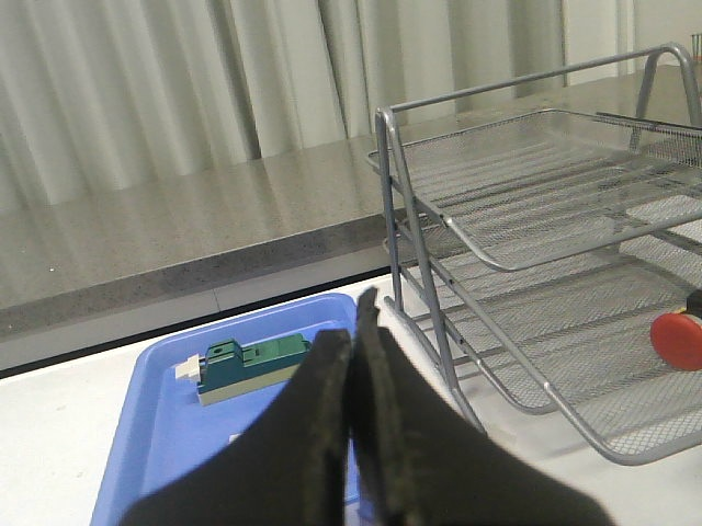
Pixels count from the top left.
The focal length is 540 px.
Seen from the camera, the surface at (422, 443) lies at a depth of 7cm.
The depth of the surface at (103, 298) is 67cm.
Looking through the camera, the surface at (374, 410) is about 8cm away.
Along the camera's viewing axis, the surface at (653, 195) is 45cm out.
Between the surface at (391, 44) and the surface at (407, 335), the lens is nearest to the surface at (407, 335).
